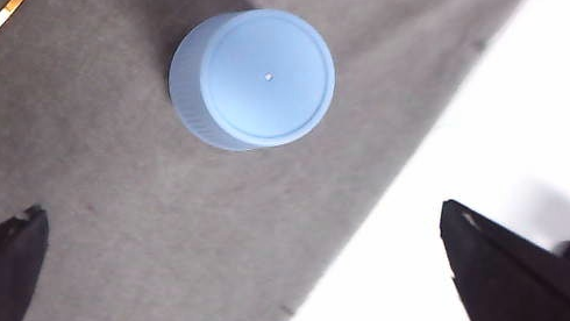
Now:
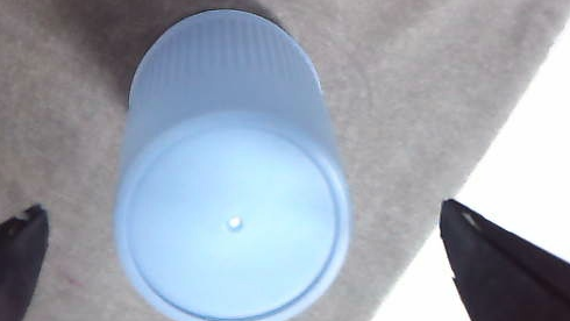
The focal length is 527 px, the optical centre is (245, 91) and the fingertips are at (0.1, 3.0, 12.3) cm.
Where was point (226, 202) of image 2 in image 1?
[266, 61]
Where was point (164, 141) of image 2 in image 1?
[234, 22]
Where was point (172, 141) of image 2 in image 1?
[238, 23]
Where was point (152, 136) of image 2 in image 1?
[226, 20]
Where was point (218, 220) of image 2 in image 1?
[260, 72]
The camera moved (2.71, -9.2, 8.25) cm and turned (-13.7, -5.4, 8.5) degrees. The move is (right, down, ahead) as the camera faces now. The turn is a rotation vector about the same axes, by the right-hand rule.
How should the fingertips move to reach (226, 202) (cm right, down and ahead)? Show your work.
Same point in image 1: (266, 61)
Lens distortion: small
Without the rotation = (266, 61) rotated by (13.7, 5.4, -8.5) degrees = (304, -77)
Disparity in y = -77 − 202 = -279 px
Pixels from centre = -77 − 91 = -168 px
Depth = (focal length × move down − pixels from centre × move ahead) ÷ disparity = (527 × (-9.2) − (-168) × 8.25) ÷ (-279) = (-4848.4 − (-1386)) ÷ (-279) = -3462.4 ÷ (-279) = 12.4 cm
Right of the camera = (x − centre x) × depth ÷ focal length = (226 − 245) × 12.4 ÷ 527 = -0.4 cm
Down from the camera = (y − centre y) × depth ÷ focal length = (202 − 91) × 12.4 ÷ 527 = 2.6 cm
From the fingertips = (right, down, depth) − fingertips = (-0.4, 2.6, 12.4) − (0.1, 3.0, 12.3) = (-0.5, -0.4, 0.1) cm
If I closed now, would that point be between the fingertips? yes
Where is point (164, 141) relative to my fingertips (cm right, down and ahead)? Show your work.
Same point in image 1: (234, 22)
Lens distortion: small
Without the rotation = (234, 22) rotated by (13.7, 5.4, -8.5) degrees = (264, -114)
Disparity in y = -114 − 141 = -255 px
Pixels from centre = -114 − 91 = -205 px
Depth = (focal length × move down − pixels from centre × move ahead) ÷ disparity = (527 × (-9.2) − (-205) × 8.25) ÷ (-255) = (-4848.4 − (-1691.25)) ÷ (-255) = -3157.15 ÷ (-255) = 12.4 cm
Right of the camera = (x − centre x) × depth ÷ focal length = (164 − 245) × 12.4 ÷ 527 = -1.9 cm
Down from the camera = (y − centre y) × depth ÷ focal length = (141 − 91) × 12.4 ÷ 527 = 1.2 cm
From the fingertips = (right, down, depth) − fingertips = (-1.9, 1.2, 12.4) − (0.1, 3.0, 12.3) = (-2.0, -1.8, 0.1) cm
If I closed now, would that point be between the fingertips? maybe
